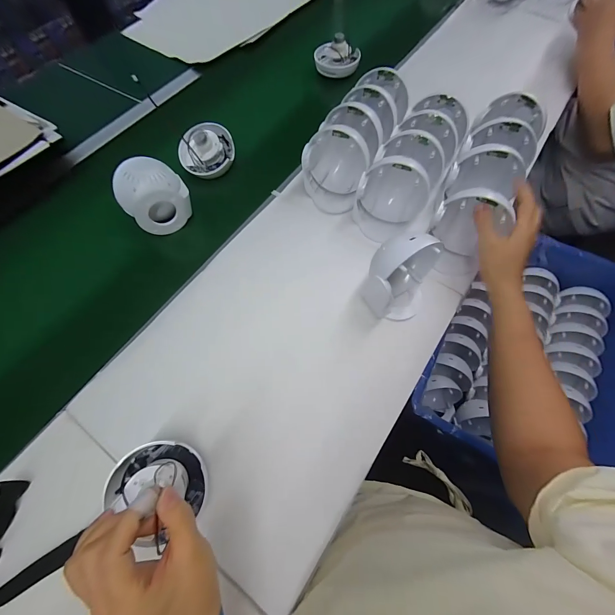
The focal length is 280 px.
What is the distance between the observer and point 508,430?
1.149 ft

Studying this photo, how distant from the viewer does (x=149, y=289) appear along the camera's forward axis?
2.919 ft

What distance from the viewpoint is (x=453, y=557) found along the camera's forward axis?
20.1 cm

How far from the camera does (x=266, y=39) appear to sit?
2.543 ft

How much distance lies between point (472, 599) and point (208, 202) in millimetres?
714

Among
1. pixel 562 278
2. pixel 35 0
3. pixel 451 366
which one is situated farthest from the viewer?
pixel 35 0

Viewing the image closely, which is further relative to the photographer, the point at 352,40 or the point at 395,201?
the point at 352,40

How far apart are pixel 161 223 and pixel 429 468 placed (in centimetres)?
61.3

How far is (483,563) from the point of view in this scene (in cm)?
18.6

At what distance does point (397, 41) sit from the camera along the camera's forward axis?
1.047 meters

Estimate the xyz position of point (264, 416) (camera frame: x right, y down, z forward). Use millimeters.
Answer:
(-64, 161, 422)

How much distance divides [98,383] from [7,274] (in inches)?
15.26

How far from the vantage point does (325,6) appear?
0.763 m

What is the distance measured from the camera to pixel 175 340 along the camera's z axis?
0.446 metres

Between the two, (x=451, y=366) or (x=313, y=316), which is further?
(x=451, y=366)

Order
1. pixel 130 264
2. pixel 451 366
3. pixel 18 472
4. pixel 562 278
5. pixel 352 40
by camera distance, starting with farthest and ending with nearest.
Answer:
pixel 352 40 → pixel 130 264 → pixel 562 278 → pixel 451 366 → pixel 18 472

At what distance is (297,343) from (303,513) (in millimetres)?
235

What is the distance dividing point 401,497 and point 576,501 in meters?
0.230

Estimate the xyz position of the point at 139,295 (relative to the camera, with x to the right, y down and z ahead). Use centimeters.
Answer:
(-51.3, -3.6, 87.0)

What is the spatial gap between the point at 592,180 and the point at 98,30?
2.321 metres

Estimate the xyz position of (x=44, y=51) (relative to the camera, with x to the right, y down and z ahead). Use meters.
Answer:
(-1.308, -1.274, 1.419)

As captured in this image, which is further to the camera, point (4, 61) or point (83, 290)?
point (4, 61)

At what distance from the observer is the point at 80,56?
151.7 cm
